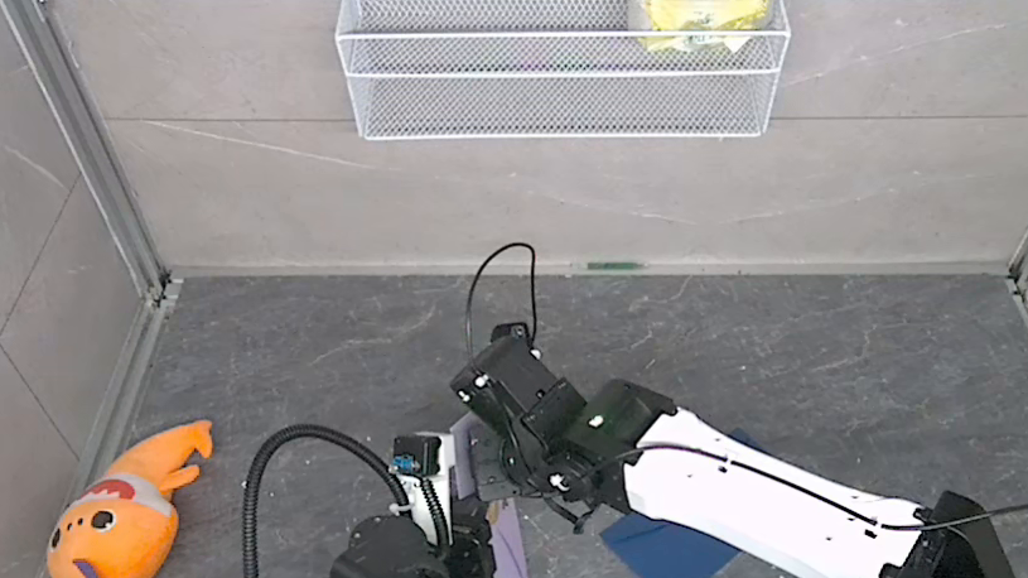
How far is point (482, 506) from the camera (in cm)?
83.7
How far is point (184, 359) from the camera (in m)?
1.149
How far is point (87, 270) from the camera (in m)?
1.114
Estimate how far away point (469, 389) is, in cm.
67.4
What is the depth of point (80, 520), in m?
0.891
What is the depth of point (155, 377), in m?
1.124
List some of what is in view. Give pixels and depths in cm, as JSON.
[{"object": "orange fish plush toy", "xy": [112, 538], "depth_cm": 88.3}]
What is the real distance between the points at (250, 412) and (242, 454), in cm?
6.1
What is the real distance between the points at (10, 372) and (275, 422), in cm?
27.9
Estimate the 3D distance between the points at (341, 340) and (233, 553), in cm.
30.6
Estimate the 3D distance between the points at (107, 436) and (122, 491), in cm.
23.9
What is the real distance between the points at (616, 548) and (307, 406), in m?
0.405
